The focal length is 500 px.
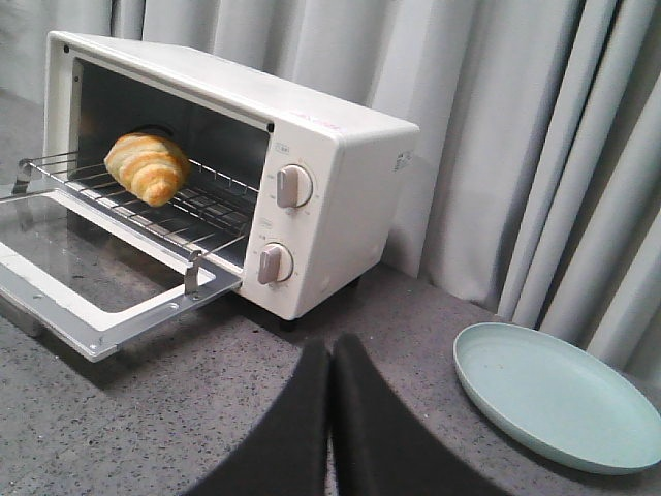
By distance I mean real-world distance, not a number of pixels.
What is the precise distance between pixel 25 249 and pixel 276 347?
279 millimetres

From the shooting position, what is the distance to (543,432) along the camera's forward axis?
0.459 metres

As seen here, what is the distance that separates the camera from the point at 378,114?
1.898ft

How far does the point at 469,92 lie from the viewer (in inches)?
24.70

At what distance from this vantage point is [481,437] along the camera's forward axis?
0.438 meters

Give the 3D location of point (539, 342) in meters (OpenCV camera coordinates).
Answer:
(0.235, 0.121, 0.584)

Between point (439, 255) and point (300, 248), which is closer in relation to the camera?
point (300, 248)

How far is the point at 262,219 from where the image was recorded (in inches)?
18.27

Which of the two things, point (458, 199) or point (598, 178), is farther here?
point (458, 199)

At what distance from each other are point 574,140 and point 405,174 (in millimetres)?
186

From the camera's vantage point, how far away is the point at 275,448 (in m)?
0.071

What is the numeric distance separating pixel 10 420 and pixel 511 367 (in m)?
0.457

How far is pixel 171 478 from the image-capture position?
1.061ft

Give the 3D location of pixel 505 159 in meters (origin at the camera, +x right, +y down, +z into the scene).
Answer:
(0.206, -0.094, 0.612)

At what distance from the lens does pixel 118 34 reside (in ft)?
2.862

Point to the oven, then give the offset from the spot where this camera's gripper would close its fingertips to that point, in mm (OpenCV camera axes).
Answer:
[331, 186], offset (-4, -75, 313)

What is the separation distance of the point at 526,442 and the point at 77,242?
19.34 inches

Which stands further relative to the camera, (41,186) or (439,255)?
(439,255)
